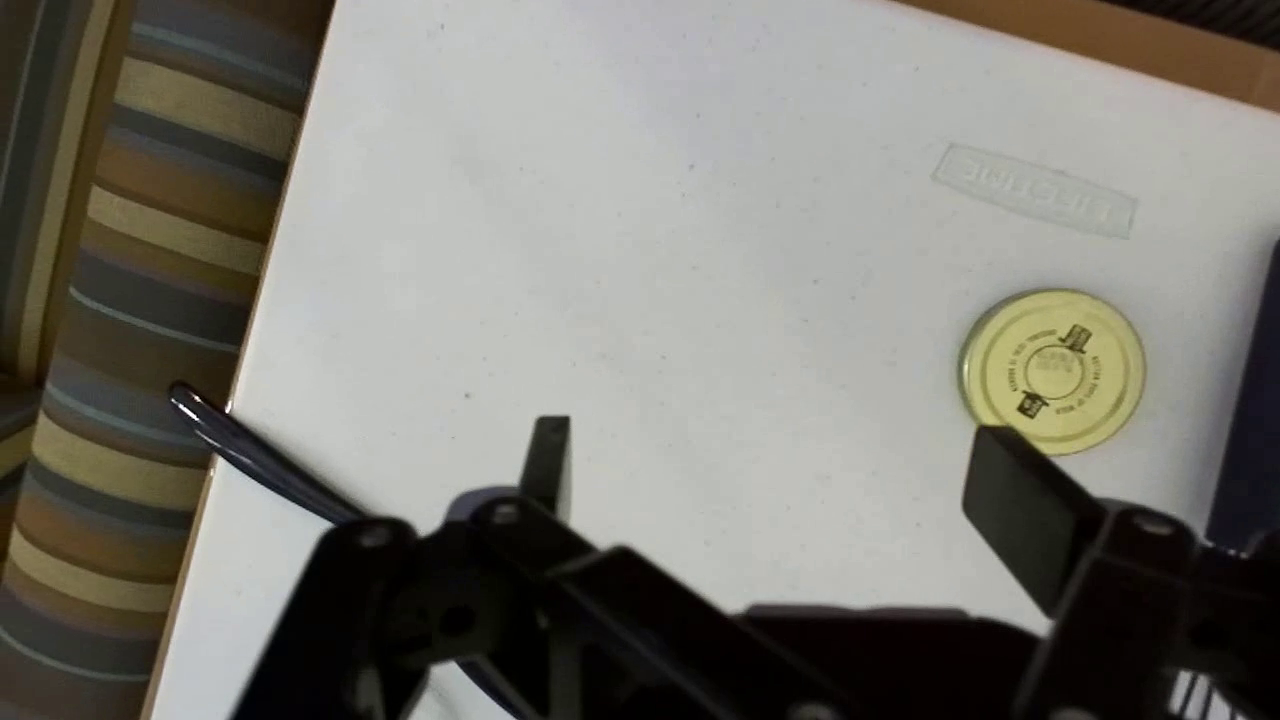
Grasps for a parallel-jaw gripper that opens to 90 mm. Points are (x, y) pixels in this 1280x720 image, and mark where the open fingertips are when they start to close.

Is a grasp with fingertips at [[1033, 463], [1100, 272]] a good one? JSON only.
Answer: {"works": true}

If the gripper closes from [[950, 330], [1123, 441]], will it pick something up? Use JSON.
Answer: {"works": true}

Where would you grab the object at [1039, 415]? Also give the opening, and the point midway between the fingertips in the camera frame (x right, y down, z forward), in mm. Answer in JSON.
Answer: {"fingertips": [[948, 325], [1149, 413]], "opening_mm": 86, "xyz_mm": [164, 2, 296]}

